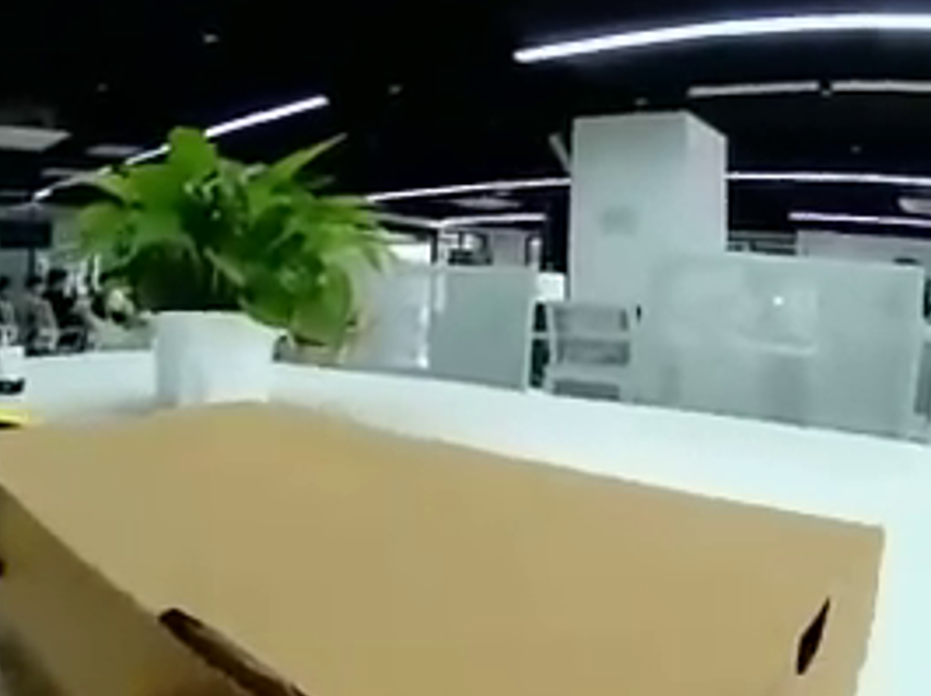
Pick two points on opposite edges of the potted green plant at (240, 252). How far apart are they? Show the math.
Actual size ≈ 26.8 cm
Edges: (139, 306), (350, 196)
Size in the image = √((350 - 139)² + (306 - 196)²) = 238 px
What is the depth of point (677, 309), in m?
1.108
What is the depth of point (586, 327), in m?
3.705
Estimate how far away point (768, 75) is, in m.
4.225
